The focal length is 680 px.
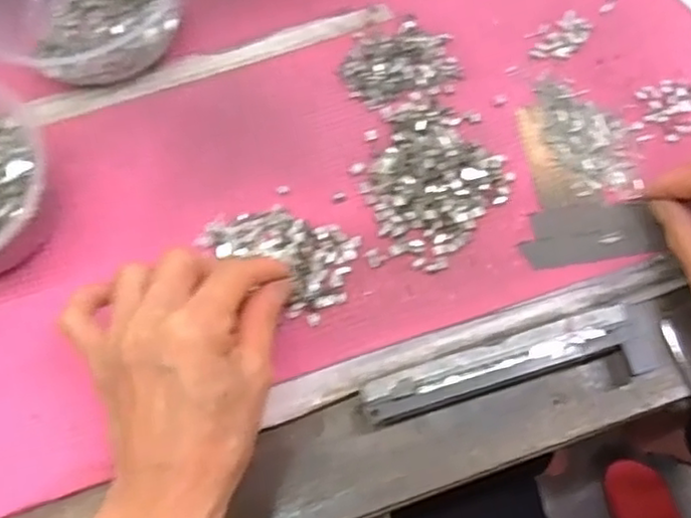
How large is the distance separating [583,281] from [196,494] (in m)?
0.225

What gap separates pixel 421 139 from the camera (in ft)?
1.319

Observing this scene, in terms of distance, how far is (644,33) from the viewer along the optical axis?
0.415 m

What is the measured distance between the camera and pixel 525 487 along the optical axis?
22.78 inches

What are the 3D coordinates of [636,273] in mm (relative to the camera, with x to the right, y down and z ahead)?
(168, 8, 368)

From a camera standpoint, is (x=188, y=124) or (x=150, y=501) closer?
(x=150, y=501)

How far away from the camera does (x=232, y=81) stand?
0.448 m

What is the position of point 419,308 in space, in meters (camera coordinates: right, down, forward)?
(0.044, 0.028, 0.384)

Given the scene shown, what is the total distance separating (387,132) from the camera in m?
0.418

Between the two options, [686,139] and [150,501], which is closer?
[150,501]

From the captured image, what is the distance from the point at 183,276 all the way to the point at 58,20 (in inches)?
9.08

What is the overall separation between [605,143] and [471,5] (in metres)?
0.134

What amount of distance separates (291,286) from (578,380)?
17.0 centimetres

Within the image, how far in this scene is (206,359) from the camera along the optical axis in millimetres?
320

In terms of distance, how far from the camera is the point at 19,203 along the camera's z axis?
1.280ft

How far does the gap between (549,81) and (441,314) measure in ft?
0.546

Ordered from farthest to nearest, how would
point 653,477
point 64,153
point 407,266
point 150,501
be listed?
point 653,477
point 64,153
point 407,266
point 150,501

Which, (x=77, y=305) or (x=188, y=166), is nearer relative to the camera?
(x=77, y=305)

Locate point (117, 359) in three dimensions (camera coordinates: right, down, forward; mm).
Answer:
(-98, 44, 330)

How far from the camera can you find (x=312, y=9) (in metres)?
0.472

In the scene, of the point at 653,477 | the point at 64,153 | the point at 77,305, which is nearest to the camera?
the point at 77,305

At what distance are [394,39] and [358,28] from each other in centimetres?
2.6

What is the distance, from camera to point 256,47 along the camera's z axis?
457mm
